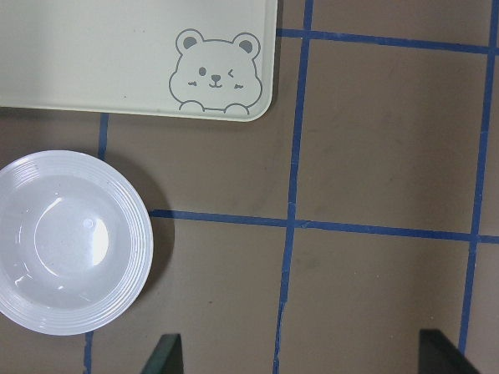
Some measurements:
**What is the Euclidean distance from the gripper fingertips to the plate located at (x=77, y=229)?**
about 415 millimetres

